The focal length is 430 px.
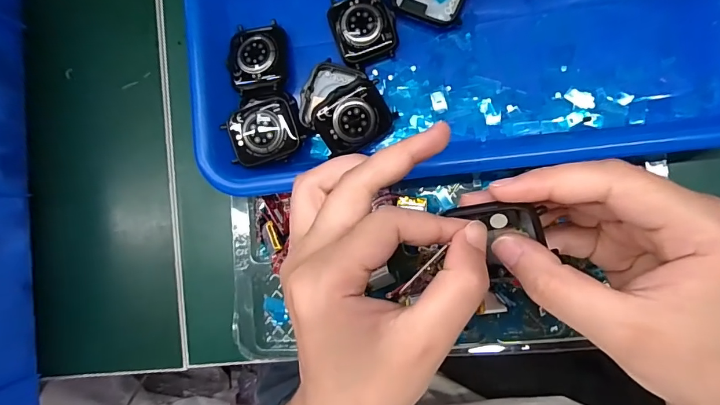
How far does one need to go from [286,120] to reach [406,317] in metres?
0.142

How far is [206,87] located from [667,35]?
270mm

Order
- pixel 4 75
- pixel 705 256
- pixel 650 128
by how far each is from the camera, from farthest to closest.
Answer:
1. pixel 4 75
2. pixel 650 128
3. pixel 705 256

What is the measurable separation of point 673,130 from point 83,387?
3.179ft

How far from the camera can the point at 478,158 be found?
10.02 inches

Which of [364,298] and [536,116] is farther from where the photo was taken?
[536,116]

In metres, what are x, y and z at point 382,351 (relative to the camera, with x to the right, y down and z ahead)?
(0.008, 0.057, 0.162)

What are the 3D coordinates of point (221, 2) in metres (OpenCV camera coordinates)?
(-0.086, -0.123, 0.263)

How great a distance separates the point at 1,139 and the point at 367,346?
28.1 cm

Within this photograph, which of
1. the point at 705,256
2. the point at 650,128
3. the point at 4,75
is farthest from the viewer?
the point at 4,75

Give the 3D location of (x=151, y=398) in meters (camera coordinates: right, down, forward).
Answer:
(-0.362, 0.341, 0.741)

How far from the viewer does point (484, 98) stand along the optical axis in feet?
0.841

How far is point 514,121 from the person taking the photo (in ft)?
0.832

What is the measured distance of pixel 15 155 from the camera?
0.956 ft

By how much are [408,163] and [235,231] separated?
136mm

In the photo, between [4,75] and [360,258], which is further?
[4,75]

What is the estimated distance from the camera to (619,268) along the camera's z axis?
0.637ft

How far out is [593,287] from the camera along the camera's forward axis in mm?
160

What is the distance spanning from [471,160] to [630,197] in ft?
0.363

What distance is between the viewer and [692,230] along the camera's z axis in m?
0.145

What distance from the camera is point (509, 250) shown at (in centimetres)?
17.5

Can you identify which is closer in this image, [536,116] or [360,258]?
[360,258]

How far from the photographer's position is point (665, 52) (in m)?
0.247
